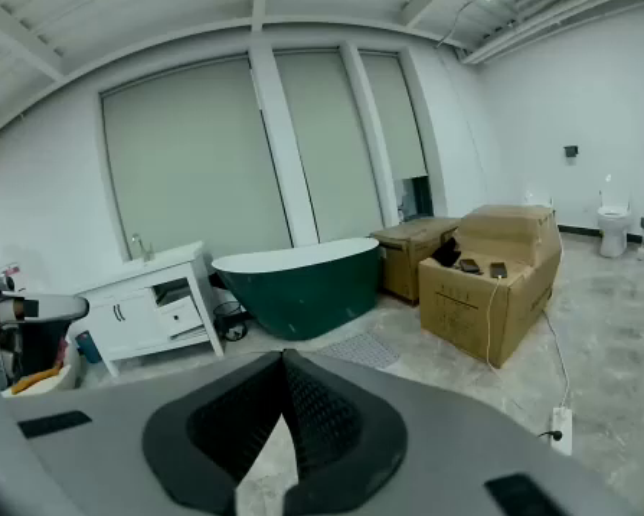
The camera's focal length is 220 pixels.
(1) From where this photo was taken, how far away is the spot at pixel (395, 137)?
Solution: 2.22 m
(2) Report the depth value at the mat seen at (362, 350).
Solution: 1.30 m
(3) So how far away from us is the spot at pixel (307, 336) in this picture?
Solution: 1.47 m
(4) In this picture, how far from the camera is the spot at pixel (111, 368)?
Solution: 1.11 m
